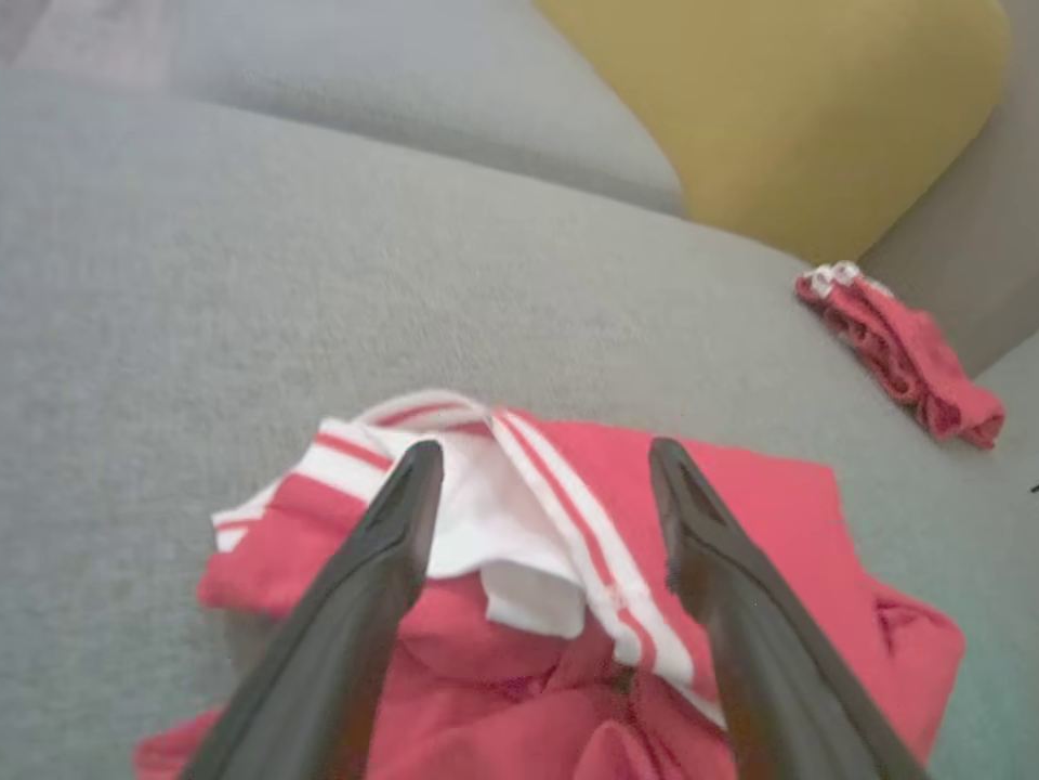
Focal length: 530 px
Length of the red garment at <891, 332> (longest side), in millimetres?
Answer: Along its longest axis, the red garment at <891, 332> measures 199 millimeters.
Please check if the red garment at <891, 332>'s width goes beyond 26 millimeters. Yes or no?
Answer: Yes.
